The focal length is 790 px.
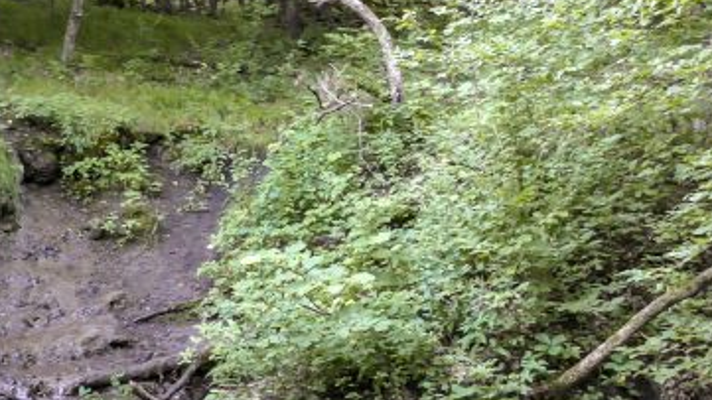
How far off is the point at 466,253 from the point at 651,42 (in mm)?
1930

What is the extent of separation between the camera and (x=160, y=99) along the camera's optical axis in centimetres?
1311

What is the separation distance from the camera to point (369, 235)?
641 centimetres

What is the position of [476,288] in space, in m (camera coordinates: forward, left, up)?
(5.61, -0.78, -0.60)

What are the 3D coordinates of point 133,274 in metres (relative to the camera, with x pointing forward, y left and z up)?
(9.82, 2.86, -0.97)

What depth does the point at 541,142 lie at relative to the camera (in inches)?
235

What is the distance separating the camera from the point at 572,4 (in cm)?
639

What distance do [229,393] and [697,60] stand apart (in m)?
3.69

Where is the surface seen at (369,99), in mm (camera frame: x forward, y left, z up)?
(9526, -123, 1179)

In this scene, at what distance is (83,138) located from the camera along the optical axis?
449 inches

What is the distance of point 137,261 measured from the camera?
1008 cm

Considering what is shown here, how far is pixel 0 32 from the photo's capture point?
1506 cm

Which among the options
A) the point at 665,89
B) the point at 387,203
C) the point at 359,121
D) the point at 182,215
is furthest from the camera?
the point at 182,215

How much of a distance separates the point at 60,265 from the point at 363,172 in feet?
14.1

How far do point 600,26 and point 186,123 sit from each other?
7.71m

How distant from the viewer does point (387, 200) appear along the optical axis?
661 cm

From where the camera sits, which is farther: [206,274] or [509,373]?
[206,274]

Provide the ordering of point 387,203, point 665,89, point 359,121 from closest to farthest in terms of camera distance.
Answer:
point 665,89, point 387,203, point 359,121

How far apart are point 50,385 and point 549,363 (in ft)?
14.7

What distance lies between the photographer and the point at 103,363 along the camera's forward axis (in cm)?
778

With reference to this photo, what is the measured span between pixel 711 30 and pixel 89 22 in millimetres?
13743

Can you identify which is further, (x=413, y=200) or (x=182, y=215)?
(x=182, y=215)
